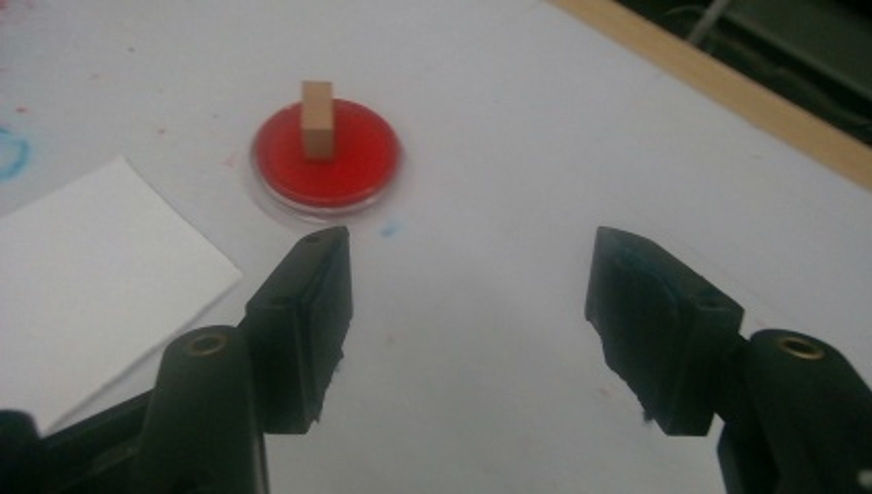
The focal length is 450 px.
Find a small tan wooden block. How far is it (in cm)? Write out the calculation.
Pixel: (315, 126)
Endpoints: (317, 83), (317, 159)
Apparent size = 159 - 83 = 76 px
Physical size: about 3.9 cm
Distance = focal length * physical size / apparent size = 450 * 3.9 / 76 = 23.1 cm
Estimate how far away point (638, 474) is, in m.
0.19
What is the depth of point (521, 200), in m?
0.26
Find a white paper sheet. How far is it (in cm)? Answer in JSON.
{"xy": [114, 272], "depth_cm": 20.0}
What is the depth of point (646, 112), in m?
0.32
